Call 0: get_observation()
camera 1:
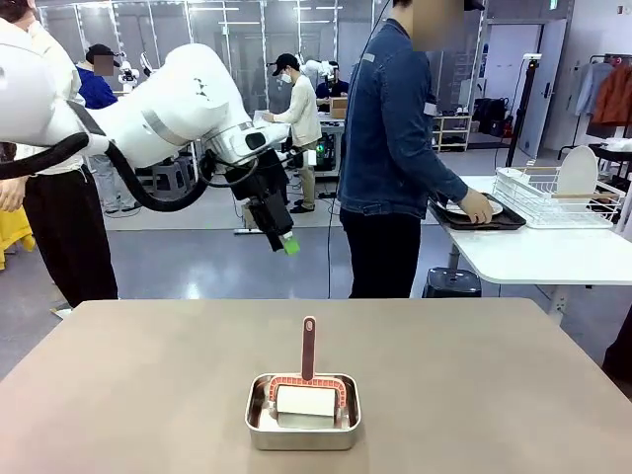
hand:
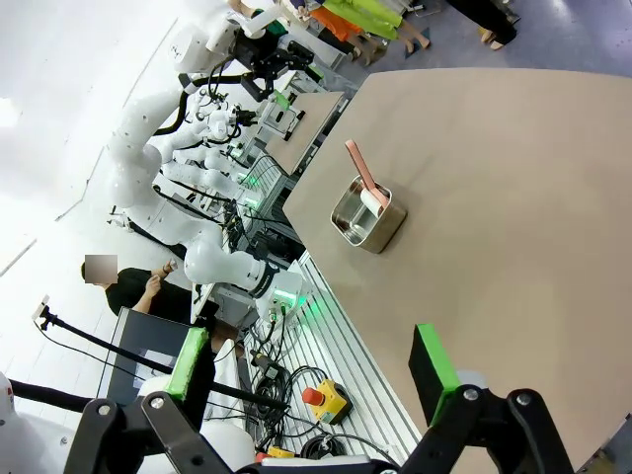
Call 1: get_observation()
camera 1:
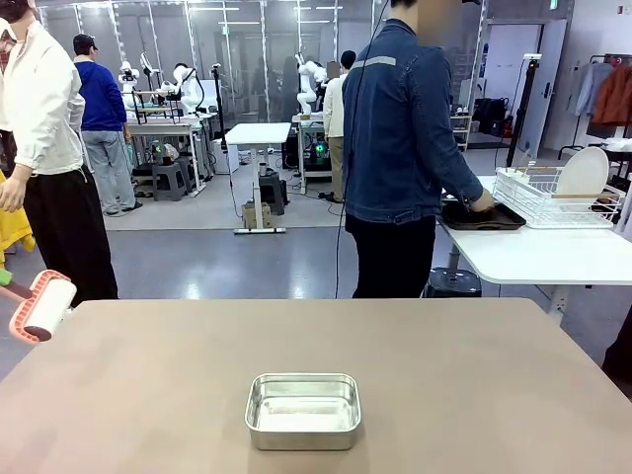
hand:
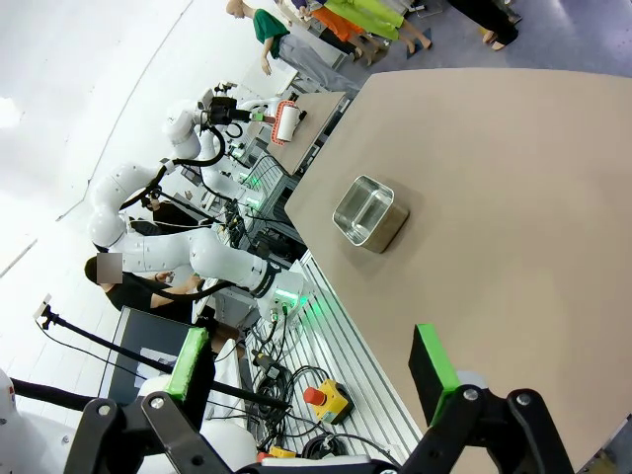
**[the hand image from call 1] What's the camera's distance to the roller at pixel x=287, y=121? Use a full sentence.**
The distance between the lens and the roller at pixel x=287, y=121 is 3.3 feet.

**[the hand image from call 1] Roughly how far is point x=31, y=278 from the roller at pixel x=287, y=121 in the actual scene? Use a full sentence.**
The estimated distance from the roller at pixel x=287, y=121 to point x=31, y=278 is 11.0 feet.

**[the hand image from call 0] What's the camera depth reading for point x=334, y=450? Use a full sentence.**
Looking through the camera, point x=334, y=450 is about 2.3 feet away.

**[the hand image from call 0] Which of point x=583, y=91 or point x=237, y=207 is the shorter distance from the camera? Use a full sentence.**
Of the two, point x=583, y=91 and point x=237, y=207, the one nearest the camera is point x=583, y=91.

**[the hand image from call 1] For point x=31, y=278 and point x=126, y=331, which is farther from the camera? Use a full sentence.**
For point x=31, y=278 versus point x=126, y=331, the deeper object is point x=31, y=278.

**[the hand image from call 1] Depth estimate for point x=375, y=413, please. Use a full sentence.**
Measured from the camera, point x=375, y=413 is 2.3 feet away.

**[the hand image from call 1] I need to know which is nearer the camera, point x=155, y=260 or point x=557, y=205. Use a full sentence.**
In the depth comparison of point x=155, y=260 and point x=557, y=205, the closer one is point x=557, y=205.

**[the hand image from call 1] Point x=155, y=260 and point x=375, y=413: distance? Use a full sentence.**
The actual distance between point x=155, y=260 and point x=375, y=413 is close to 2.4 feet.

